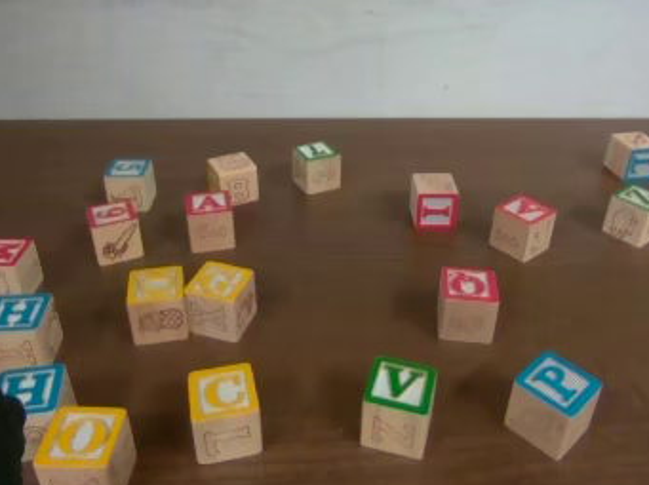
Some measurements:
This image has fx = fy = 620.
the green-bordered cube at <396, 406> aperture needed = 1.2 inches
